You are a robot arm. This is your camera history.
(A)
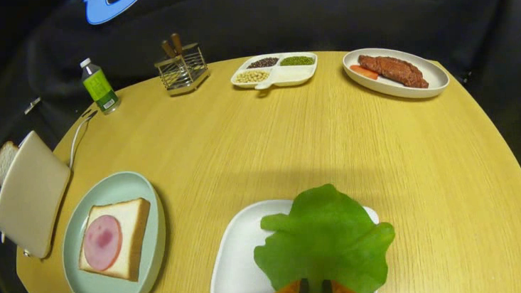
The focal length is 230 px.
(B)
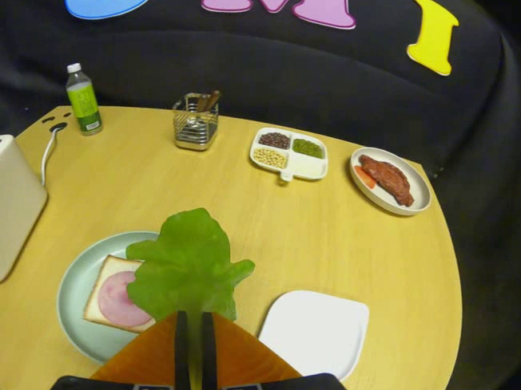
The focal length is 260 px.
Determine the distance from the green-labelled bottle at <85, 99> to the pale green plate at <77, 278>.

48.1 cm

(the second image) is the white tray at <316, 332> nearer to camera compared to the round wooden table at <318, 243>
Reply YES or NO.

YES

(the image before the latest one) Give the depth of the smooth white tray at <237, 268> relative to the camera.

18.1 cm

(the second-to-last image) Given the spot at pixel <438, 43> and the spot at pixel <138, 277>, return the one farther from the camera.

The spot at pixel <438, 43>

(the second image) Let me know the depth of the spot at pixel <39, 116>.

71.1 cm

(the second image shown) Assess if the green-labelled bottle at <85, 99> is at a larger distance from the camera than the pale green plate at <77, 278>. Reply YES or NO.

YES

